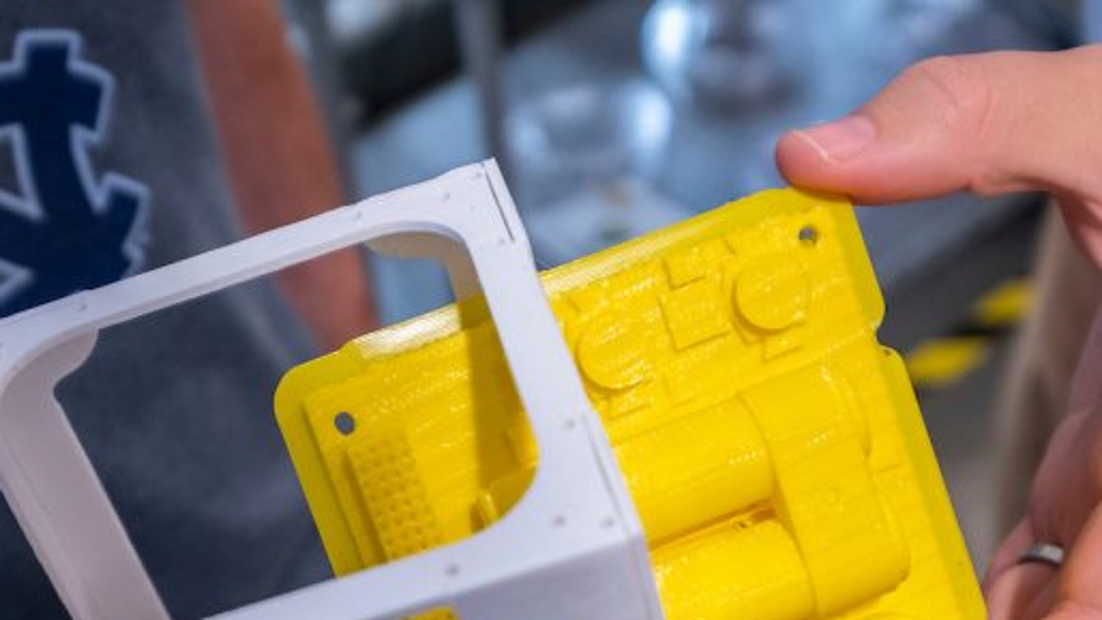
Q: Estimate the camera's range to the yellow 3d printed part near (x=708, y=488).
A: Approx. 32.0 cm
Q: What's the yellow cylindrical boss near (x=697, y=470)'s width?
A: Approx. 1.6 cm
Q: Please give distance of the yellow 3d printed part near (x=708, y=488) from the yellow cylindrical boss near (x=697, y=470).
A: Approx. 0.3 cm
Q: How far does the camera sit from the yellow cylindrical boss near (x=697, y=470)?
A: Approx. 31.9 cm
